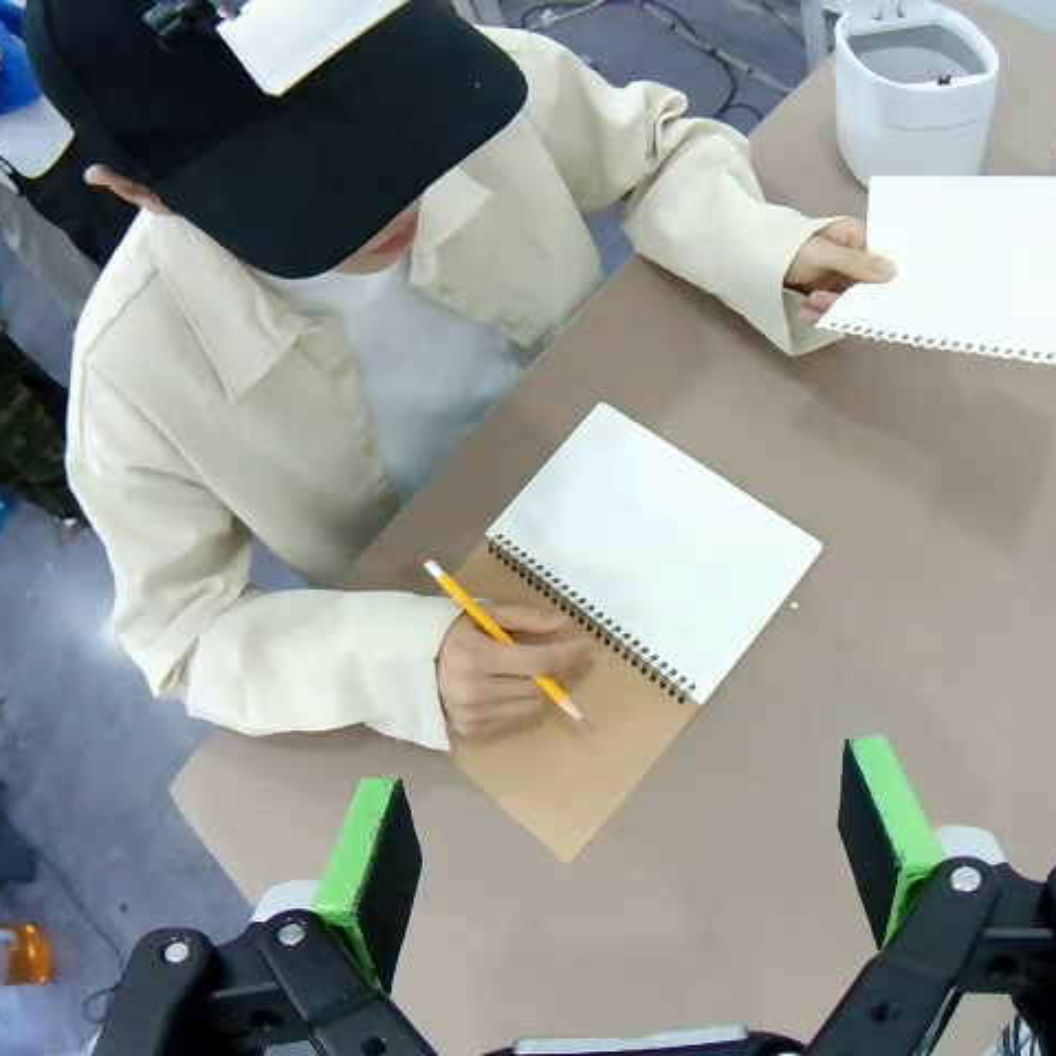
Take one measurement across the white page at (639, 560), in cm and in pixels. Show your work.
Physical size ≈ 12.9 cm
Edges: (601, 609), (711, 472)
Size in pixels = √((711 - 601)² + (609 - 472)²) = 176 px
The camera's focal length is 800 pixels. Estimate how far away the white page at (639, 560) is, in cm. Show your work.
Depth = focal length × physical size / size in pixels = 800 × 12.9 / 176 = 58.6 cm
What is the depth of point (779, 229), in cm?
52.2
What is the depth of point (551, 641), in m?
0.54
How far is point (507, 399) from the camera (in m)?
0.64
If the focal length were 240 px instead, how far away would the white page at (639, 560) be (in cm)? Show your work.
Depth = focal length × physical size / size in pixels = 240 × 12.9 / 176 = 17.6 cm
